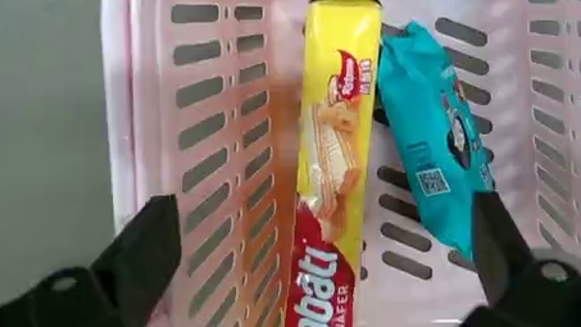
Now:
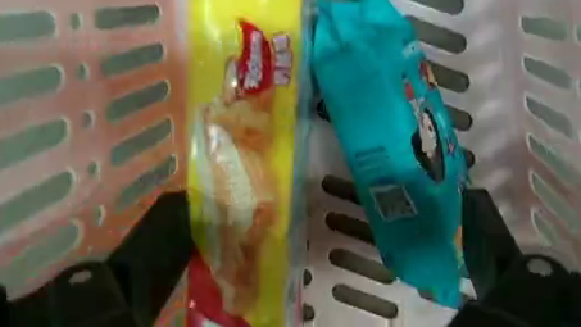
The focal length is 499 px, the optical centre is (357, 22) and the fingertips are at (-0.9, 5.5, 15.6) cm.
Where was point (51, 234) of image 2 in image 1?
[218, 188]
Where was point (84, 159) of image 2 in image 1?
[232, 140]
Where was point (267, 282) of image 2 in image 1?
[351, 222]
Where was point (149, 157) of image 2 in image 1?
[259, 144]
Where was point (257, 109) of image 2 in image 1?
[349, 108]
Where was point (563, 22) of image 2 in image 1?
[560, 55]
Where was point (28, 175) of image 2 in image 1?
[209, 147]
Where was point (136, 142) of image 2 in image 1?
[254, 133]
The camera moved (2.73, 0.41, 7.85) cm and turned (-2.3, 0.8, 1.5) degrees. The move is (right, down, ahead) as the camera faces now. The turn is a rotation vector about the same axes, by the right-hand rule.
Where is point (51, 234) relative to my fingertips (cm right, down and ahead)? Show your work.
Match in image 1: (218, 188)
Lens distortion: small
With the camera's turn undone = (218, 188) rotated by (2.3, -0.8, -1.5) degrees = (216, 170)
Disparity in x = 216 - 51 = 165 px
Pixels from centre = 216 - 357 = -141 px
Depth = (focal length * move right - pixels from centre * move ahead) / disparity = (499 * 2.73 - (-141) * 7.85) / 165 = (1362.27 - (-1106.85)) / 165 = 2469.12 / 165 = 15.0 cm
Right of the camera = (x - centre x) * depth / focal length = (51 - 357) * 15.0 / 499 = -9.2 cm
Down from the camera = (y - centre y) * depth / focal length = (234 - 22) * 15.0 / 499 = 6.4 cm
Offset = (right, down, depth) - fingertips = (-9.2, 6.4, 15.0) - (-0.9, 5.5, 15.6) = (-8.3, 0.9, -0.6) cm
Would closing now pinch that exact spot? no
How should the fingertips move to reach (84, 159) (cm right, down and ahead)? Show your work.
Match in image 1: (232, 140)
Lens distortion: small
With the camera's turn undone = (232, 140) rotated by (2.3, -0.8, -1.5) degrees = (229, 123)
Disparity in x = 229 - 84 = 145 px
Pixels from centre = 229 - 357 = -128 px
Depth = (focal length * move right - pixels from centre * move ahead) / disparity = (499 * 2.73 - (-128) * 7.85) / 145 = (1362.27 - (-1004.8)) / 145 = 2367.07 / 145 = 16.3 cm
Right of the camera = (x - centre x) * depth / focal length = (84 - 357) * 16.3 / 499 = -8.9 cm
Down from the camera = (y - centre y) * depth / focal length = (159 - 22) * 16.3 / 499 = 4.5 cm
Offset = (right, down, depth) - fingertips = (-8.9, 4.5, 16.3) - (-0.9, 5.5, 15.6) = (-8.0, -1.0, 0.7) cm
Would closing now pinch that exact spot? no
